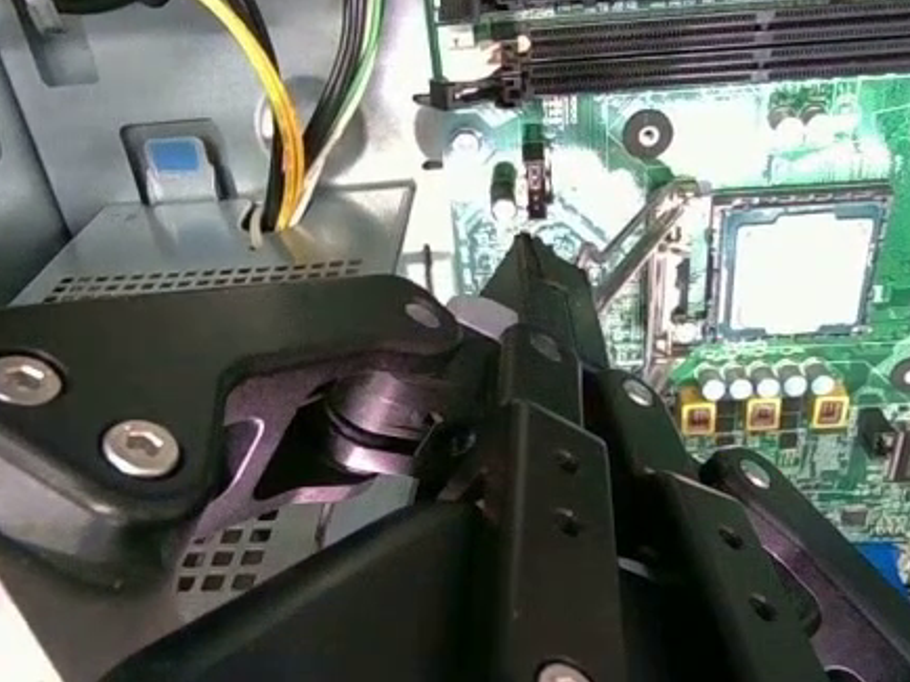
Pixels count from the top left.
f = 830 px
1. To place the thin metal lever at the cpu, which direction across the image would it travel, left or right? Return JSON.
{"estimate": "right"}
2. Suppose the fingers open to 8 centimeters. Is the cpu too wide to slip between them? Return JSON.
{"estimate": false}
